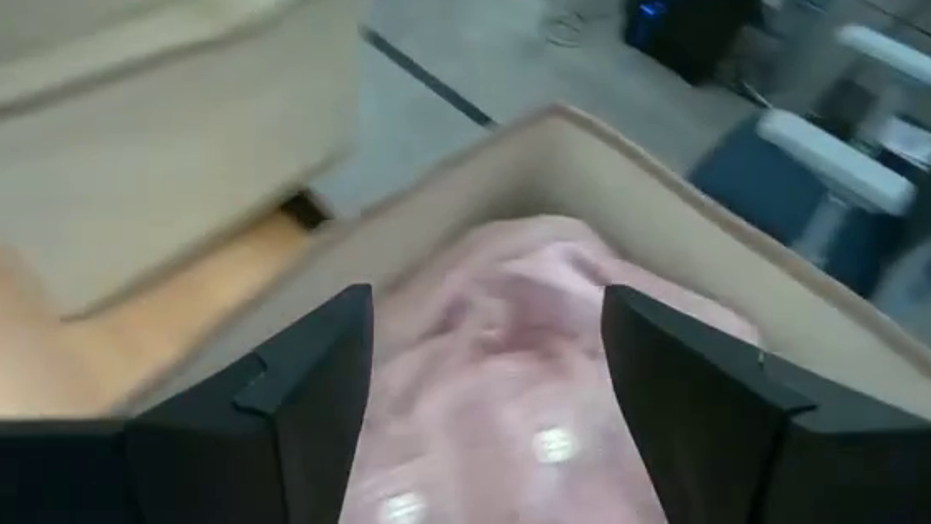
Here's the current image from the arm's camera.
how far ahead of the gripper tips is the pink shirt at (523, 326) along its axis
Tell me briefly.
5.7 in more.
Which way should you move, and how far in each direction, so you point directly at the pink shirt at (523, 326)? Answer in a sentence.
It needs 1.3 in right and 3.5 in down.
